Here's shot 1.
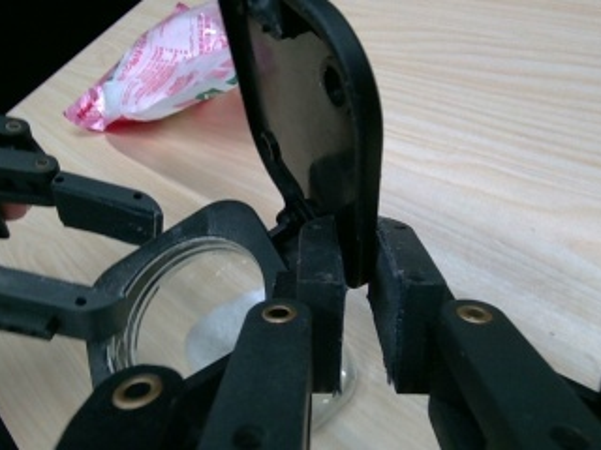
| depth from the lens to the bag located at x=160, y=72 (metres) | 0.318 |
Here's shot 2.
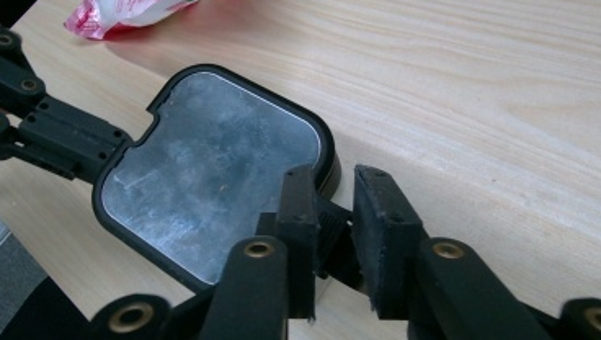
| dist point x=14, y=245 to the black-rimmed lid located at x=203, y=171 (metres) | 1.392 |
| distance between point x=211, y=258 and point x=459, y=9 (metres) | 0.235 |
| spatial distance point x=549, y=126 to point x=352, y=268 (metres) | 0.164 |
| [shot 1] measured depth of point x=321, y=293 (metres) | 0.075 |
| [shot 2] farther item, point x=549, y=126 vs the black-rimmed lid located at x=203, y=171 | point x=549, y=126 |
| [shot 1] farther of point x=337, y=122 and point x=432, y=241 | point x=432, y=241 |
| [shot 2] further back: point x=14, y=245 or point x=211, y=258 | point x=14, y=245 |
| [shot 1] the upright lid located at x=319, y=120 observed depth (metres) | 0.088 |
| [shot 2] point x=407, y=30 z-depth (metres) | 0.245 |
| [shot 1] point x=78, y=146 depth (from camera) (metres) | 0.361 |
